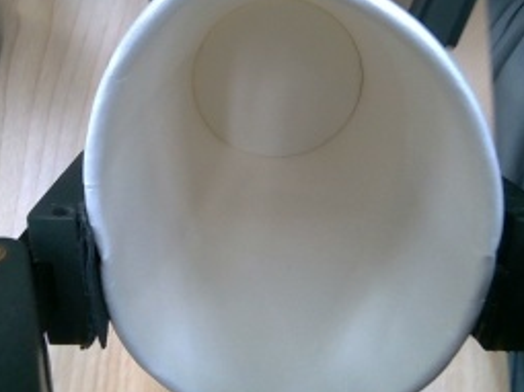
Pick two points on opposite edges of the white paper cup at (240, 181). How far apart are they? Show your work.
Physical size ≈ 6.2 cm
Endpoints: (85, 181), (500, 181)
Size in pixels = 500 − 85 = 415 px
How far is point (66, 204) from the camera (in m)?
0.071
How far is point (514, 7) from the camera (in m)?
0.277
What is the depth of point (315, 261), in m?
0.098
